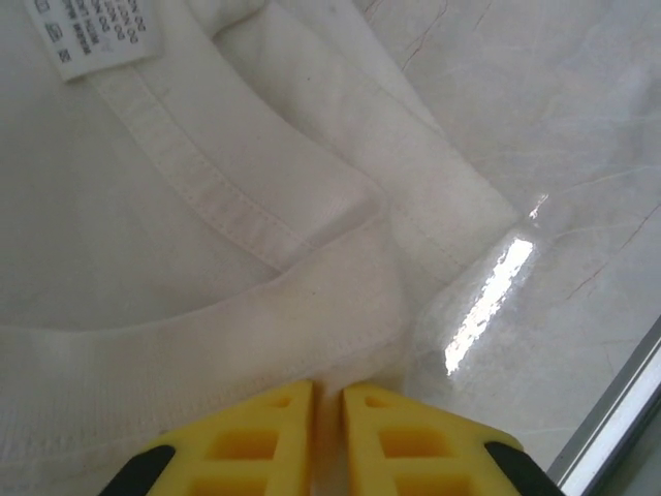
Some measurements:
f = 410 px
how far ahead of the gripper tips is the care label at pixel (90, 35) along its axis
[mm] Roughly 45 mm.
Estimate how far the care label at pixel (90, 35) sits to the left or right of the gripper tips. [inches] It's 2.3 in left.
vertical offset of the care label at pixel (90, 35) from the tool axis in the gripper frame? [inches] The gripper should go 3.0 in up.
